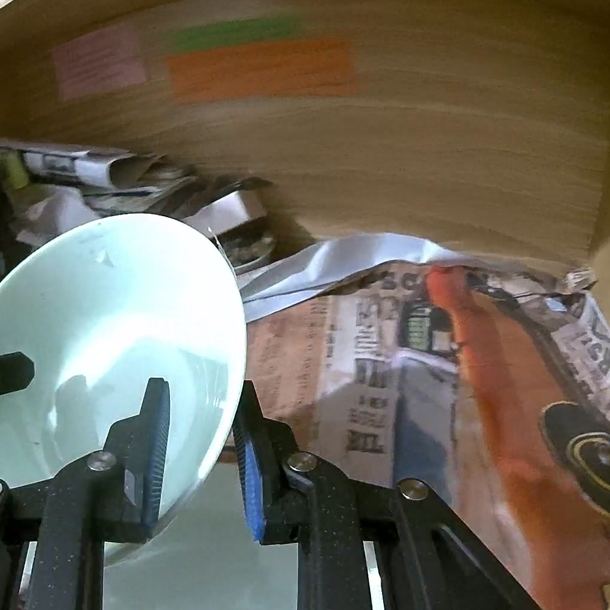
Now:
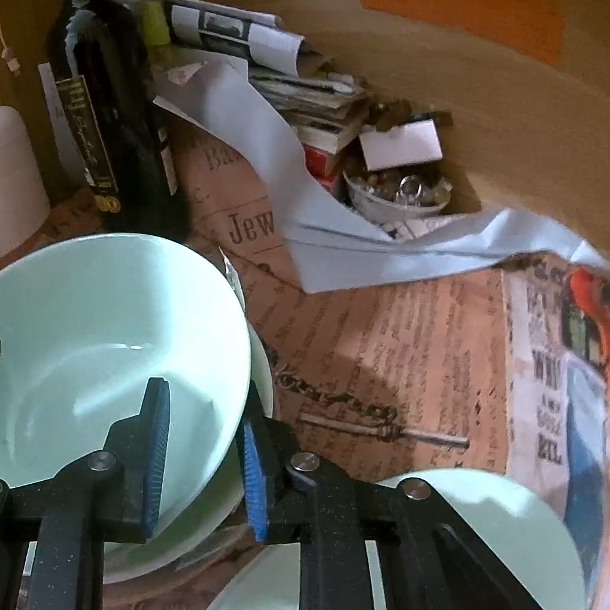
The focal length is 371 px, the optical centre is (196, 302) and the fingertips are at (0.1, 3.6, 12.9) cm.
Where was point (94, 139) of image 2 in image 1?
out of view
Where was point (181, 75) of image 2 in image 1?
[35, 212]
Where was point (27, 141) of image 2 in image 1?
out of view
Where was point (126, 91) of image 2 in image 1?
[0, 233]
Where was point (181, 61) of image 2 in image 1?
[37, 198]
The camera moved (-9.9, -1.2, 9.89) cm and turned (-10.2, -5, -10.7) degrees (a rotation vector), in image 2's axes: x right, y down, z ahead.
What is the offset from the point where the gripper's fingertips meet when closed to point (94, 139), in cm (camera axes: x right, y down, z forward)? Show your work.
In image 1: out of view, so can't triangulate
Estimated depth ≈ 23.9 cm
Right of the camera ≈ -7.2 cm
Down from the camera ≈ -11.5 cm
From the fingertips = (right, down, depth) - fingertips = (-7.2, -11.5, 23.9) - (0.1, 3.6, 12.9) = (-7.3, -15.1, 11.0) cm
Between the fingers? no
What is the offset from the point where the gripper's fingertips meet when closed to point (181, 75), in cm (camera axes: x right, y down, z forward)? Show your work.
In image 1: (35, 212)
Lens distortion: too large to triangulate
Estimated depth ≈ 23.9 cm
Right of the camera ≈ -1.1 cm
Down from the camera ≈ -16.8 cm
From the fingertips = (right, down, depth) - fingertips = (-1.1, -16.8, 23.9) - (0.1, 3.6, 12.9) = (-1.2, -20.4, 11.0) cm
Between the fingers? no
